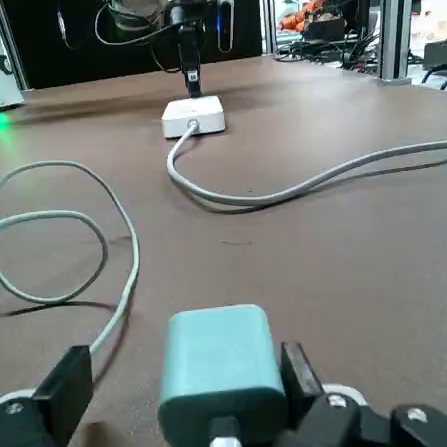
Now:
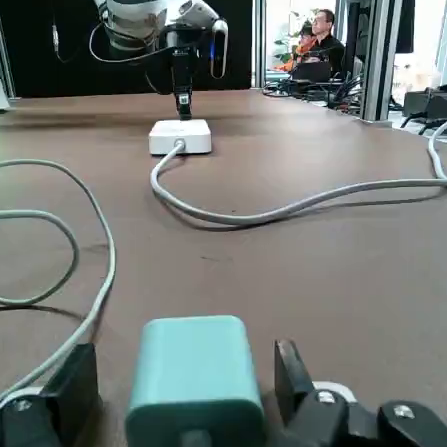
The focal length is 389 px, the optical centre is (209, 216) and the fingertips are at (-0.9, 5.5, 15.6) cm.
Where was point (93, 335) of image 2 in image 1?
[123, 329]
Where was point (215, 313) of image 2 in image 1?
[236, 302]
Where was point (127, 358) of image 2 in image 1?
[157, 349]
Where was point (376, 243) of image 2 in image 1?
[398, 214]
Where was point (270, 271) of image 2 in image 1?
[290, 252]
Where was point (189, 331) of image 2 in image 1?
[211, 323]
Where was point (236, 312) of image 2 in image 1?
[258, 298]
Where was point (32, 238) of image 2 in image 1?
[60, 234]
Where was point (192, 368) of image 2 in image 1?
[216, 359]
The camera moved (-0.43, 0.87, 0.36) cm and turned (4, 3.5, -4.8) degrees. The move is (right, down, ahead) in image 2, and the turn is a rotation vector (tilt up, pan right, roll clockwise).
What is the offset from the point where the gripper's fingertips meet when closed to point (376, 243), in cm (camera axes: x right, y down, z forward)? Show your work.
In image 1: (398, 214)
Lens distortion: small
Corrected for the turn = (398, 214) rotated by (-4, -3.5, 4.8) degrees = (368, 255)
Disparity in y = 255 - 243 = 12 px
Pixels from centre = 255 - 216 = 39 px
Depth = (focal length · move down - pixels from centre · move ahead) / disparity = (389 · 0.87 - 39 · 0.36) / 12 = (338.43 - 14.04) / 12 = 324.39 / 12 = 27.0 cm
Right of the camera = (x - centre x) · depth / focal length = (376 - 209) · 27.0 / 389 = 11.6 cm
Down from the camera = (y - centre y) · depth / focal length = (243 - 216) · 27.0 / 389 = 1.9 cm
Offset = (right, down, depth) - fingertips = (11.6, 1.9, 27.0) - (-0.9, 5.5, 15.6) = (12.5, -3.6, 11.4) cm
Between the fingers? no
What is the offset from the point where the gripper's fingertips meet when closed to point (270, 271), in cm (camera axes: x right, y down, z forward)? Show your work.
In image 1: (290, 252)
Lens distortion: small
Corrected for the turn = (290, 252) rotated by (-4, -3.5, 4.8) degrees = (262, 285)
Disparity in y = 285 - 271 = 14 px
Pixels from centre = 285 - 216 = 69 px
Depth = (focal length · move down - pixels from centre · move ahead) / disparity = (389 · 0.87 - 69 · 0.36) / 14 = (338.43 - 24.84) / 14 = 313.59 / 14 = 22.4 cm
Right of the camera = (x - centre x) · depth / focal length = (270 - 209) · 22.4 / 389 = 3.5 cm
Down from the camera = (y - centre y) · depth / focal length = (271 - 216) · 22.4 / 389 = 3.2 cm
Offset = (right, down, depth) - fingertips = (3.5, 3.2, 22.4) - (-0.9, 5.5, 15.6) = (4.4, -2.3, 6.8) cm
Between the fingers? no
